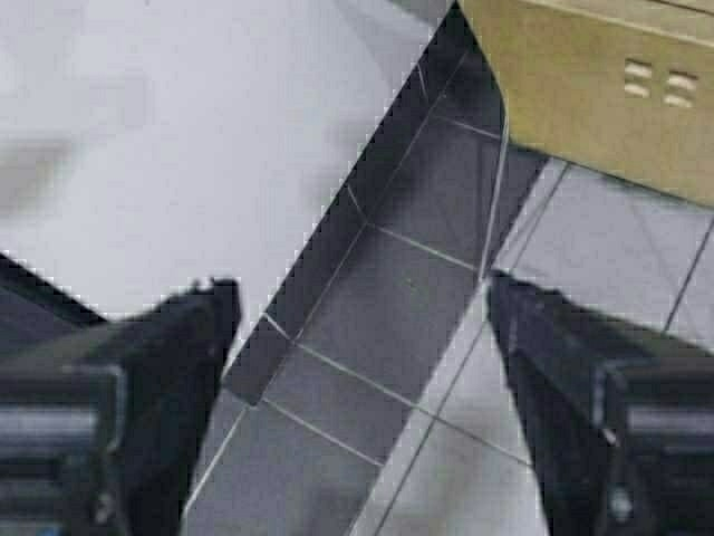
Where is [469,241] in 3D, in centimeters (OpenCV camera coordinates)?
(14.7, -2.0, 131.5)

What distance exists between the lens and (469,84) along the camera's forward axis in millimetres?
1446

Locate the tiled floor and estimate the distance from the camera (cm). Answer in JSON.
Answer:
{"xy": [391, 303], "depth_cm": 130.2}

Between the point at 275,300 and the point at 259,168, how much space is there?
0.28 meters

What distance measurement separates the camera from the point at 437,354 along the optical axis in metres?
1.25

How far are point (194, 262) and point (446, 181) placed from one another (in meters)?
0.59

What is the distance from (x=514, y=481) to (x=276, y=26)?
770 mm

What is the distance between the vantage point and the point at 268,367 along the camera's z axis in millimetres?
1276

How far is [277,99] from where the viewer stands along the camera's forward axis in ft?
3.08

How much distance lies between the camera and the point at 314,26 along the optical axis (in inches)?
37.11

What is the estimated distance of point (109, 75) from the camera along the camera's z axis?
0.68m

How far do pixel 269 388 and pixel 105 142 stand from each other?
683mm

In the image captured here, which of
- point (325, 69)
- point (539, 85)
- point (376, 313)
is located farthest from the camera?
point (376, 313)

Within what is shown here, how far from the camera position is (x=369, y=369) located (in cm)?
126.3

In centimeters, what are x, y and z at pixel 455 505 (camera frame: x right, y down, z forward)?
(10.8, 40.3, 114.7)

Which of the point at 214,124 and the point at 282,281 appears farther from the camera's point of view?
the point at 282,281

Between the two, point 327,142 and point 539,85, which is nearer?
point 539,85

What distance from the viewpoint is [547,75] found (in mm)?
744
